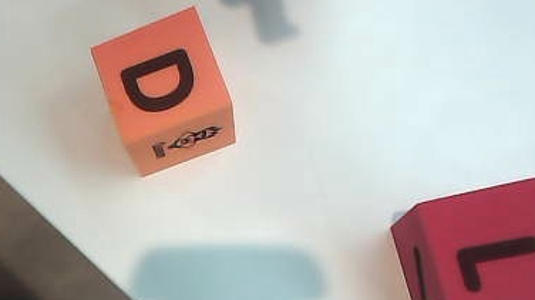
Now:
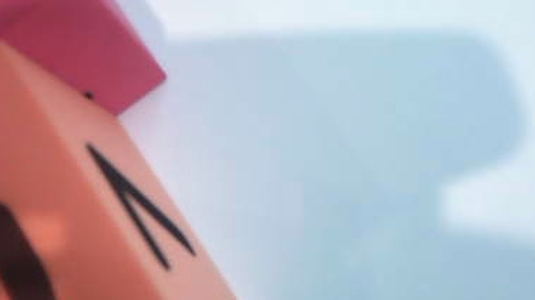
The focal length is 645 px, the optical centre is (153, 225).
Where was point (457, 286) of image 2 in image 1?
[302, 51]
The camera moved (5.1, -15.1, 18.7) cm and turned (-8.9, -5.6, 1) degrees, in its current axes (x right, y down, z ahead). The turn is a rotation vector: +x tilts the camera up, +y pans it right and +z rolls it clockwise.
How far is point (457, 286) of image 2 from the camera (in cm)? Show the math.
Same point in image 1: (302, 51)
Lens distortion: small
With the camera's turn undone = (302, 51) rotated by (8.9, 5.6, -1) degrees = (377, -73)
Shift in y = -73 - 286 = -359 px
Pixels from centre = -73 - 225 = -298 px
Depth = (focal length × move down - pixels from centre × move ahead) / shift = (645 × (-15.1) - (-298) × 18.7) / (-359) = (-9739.5 - (-5572.6)) / (-359) = -4166.9 / (-359) = 11.6 cm
